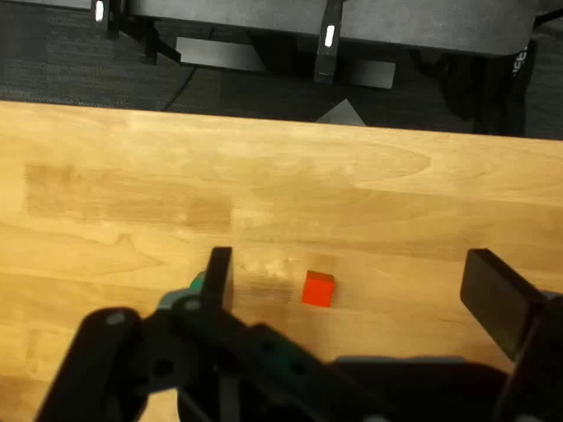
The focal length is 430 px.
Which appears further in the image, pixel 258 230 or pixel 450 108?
pixel 450 108

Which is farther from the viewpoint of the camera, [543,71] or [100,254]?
[543,71]

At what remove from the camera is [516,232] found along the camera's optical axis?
0.50 meters

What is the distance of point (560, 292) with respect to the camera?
0.51 metres

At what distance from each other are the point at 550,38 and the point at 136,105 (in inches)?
47.94

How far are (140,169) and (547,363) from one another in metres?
0.50

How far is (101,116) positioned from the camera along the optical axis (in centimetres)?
52.3

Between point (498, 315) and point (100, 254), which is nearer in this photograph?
point (498, 315)

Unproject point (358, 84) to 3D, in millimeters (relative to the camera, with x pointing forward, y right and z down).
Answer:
(1231, 217, -358)

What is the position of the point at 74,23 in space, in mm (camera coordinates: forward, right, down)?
(1334, -650, -591)

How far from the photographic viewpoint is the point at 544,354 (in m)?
0.09

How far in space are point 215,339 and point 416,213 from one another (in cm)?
44.7

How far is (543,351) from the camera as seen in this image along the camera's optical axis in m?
0.09

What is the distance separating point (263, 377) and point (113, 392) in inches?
1.18

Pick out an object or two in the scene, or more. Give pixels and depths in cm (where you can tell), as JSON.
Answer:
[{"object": "green block", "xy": [197, 283]}, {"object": "red block", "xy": [319, 289], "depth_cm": 50.3}]

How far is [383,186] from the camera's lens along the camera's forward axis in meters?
0.51

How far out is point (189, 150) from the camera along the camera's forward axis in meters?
0.52

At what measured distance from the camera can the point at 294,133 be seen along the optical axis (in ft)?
1.66
